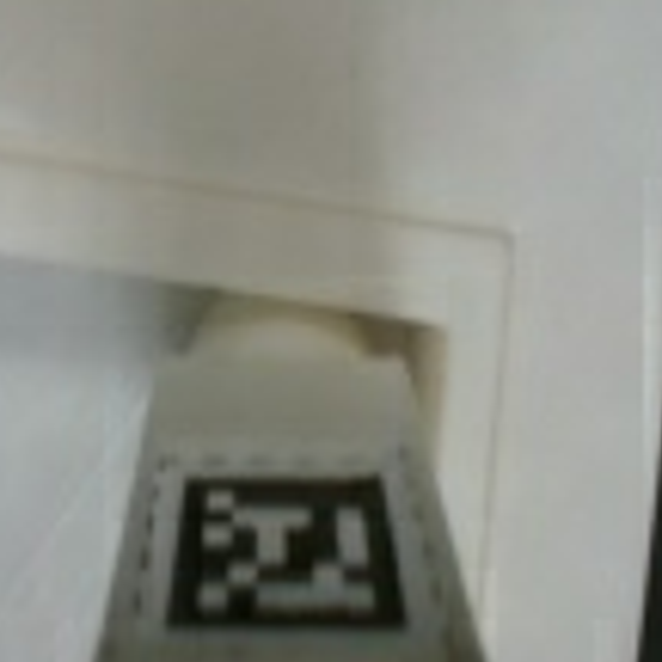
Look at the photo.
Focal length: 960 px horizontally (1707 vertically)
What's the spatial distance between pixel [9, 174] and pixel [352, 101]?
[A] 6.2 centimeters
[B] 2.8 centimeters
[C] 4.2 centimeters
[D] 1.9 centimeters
[C]
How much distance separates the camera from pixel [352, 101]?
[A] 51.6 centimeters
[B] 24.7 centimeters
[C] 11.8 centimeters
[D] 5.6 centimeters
[C]
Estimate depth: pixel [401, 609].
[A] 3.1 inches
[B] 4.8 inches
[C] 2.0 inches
[A]
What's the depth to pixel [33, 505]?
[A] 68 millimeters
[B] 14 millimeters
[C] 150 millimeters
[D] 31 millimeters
[C]
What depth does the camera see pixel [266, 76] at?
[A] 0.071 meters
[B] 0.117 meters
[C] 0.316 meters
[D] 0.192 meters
[B]
